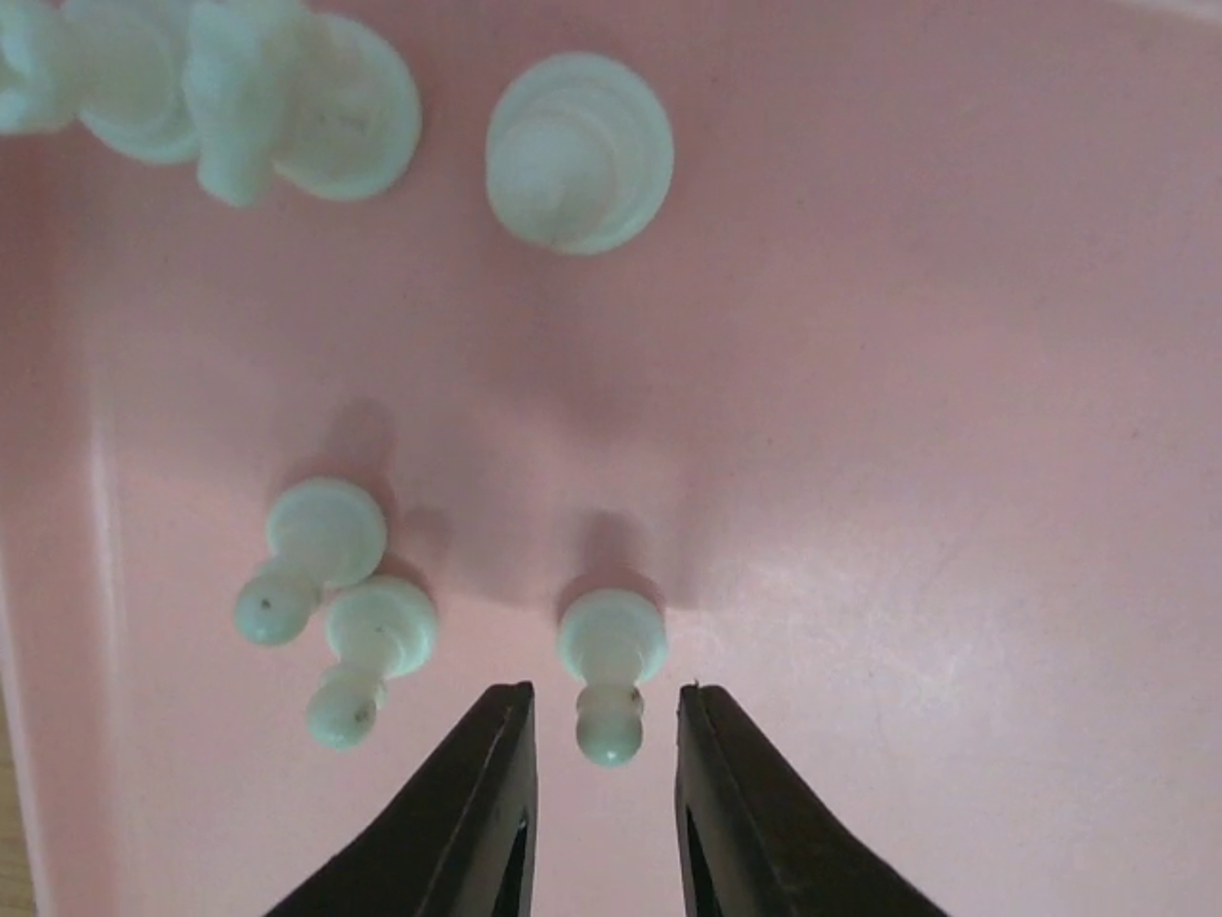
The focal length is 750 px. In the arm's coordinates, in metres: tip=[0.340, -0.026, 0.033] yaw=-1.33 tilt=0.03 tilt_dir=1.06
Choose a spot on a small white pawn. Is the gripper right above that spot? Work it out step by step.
Small white pawn: pixel (613, 631)
Spot straight below the gripper: (609, 731)
Gap right in the picture ≈ 0.000 m
Gap up in the picture ≈ 0.006 m
Picture right, in the arm's axes = (cos(yaw), sin(yaw)) = (cos(-1.33), sin(-1.33)) = (0.238, -0.971)
Picture up, in the arm's axes = (-sin(yaw), cos(yaw)) = (0.971, 0.238)
Move = gap right × picture right + gap up × picture up = 0.000 × (0.238, -0.971) + 0.006 × (0.971, 0.238) = (0.006, 0.001) m
New position = tip + move = (0.340, -0.026) + (0.006, 0.001) = (0.346, -0.025) m
Length of the move = √(0.006² + 0.001²) = 0.006 m
Lined up (within 0.02 m)? 0.006 < 0.02, so yes
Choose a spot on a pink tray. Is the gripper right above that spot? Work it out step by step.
Pink tray: pixel (884, 402)
Spot straight below the gripper: (609, 731)
Gap right in the picture ≈ 0.034 m
Gap up in the picture ≈ 0.039 m
Picture right, in the arm's axes = (cos(yaw), sin(yaw)) = (cos(-1.33), sin(-1.33)) = (0.238, -0.971)
Picture up, in the arm's axes = (-sin(yaw), cos(yaw)) = (0.971, 0.238)
Move = gap right × picture right + gap up × picture up = 0.034 × (0.238, -0.971) + 0.039 × (0.971, 0.238) = (0.046, -0.024) m
New position = tip + move = (0.340, -0.026) + (0.046, -0.024) = (0.386, -0.050) m
Length of the move = √(0.046² + (-0.024)²) = 0.052 m
Lined up (within 0.02 m)? 0.052 ≥ 0.02, so no
